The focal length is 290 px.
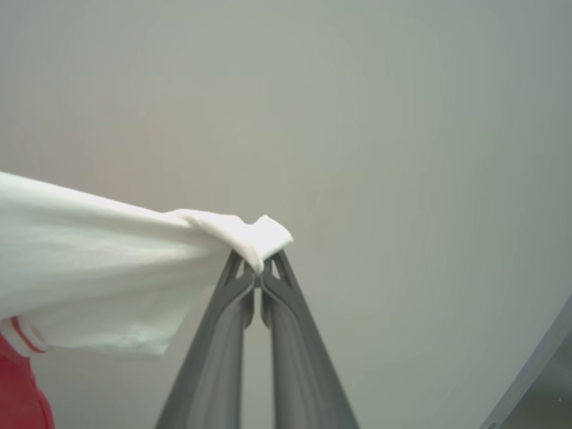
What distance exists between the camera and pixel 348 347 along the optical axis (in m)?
0.36

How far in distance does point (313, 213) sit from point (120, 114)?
0.704ft

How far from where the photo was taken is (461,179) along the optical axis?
0.29 meters

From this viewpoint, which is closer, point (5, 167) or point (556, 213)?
point (5, 167)

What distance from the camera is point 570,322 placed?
1.157 feet

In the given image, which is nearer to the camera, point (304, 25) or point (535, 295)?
point (304, 25)

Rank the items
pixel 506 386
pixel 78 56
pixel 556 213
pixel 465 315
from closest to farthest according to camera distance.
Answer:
pixel 78 56 → pixel 556 213 → pixel 465 315 → pixel 506 386

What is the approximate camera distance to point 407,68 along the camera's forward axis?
267 millimetres

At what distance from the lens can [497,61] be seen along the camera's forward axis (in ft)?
0.92

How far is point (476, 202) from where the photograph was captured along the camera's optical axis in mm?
302

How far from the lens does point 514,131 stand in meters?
0.29

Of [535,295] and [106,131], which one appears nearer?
[106,131]

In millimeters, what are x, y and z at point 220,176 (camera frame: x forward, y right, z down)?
(285, -65, -38)

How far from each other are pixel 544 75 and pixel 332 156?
0.763 feet

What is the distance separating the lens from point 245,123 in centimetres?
27.4

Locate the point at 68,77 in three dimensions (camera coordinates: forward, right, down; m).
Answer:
(0.252, -0.209, -0.133)

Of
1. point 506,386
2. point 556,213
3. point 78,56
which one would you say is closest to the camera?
point 78,56

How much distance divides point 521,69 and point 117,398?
615mm

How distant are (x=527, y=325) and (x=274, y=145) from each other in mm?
349

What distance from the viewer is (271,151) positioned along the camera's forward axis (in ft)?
0.93

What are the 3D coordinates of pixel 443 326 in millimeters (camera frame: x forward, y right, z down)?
(352, 178, 127)

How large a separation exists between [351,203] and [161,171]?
0.629 feet

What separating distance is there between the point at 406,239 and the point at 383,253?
0.087 ft
